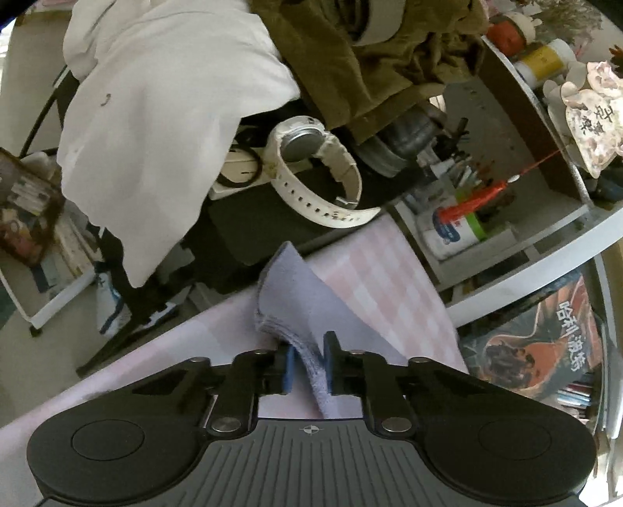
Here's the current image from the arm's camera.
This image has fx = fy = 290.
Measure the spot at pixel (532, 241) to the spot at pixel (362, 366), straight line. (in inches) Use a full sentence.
Measured point to point, the spot at pixel (532, 241) and the spot at pixel (362, 366) are 16.9 inches apart.

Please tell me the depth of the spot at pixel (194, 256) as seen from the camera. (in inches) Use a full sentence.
The distance from the camera to the spot at pixel (194, 256) comes out to 6.4 inches.

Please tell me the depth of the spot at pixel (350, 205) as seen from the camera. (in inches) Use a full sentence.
The spot at pixel (350, 205) is at a depth of 7.6 inches.

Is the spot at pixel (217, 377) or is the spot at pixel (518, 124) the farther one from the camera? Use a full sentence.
Ranking the spot at pixel (217, 377) and the spot at pixel (518, 124) by depth, the farther comes out as the spot at pixel (518, 124).

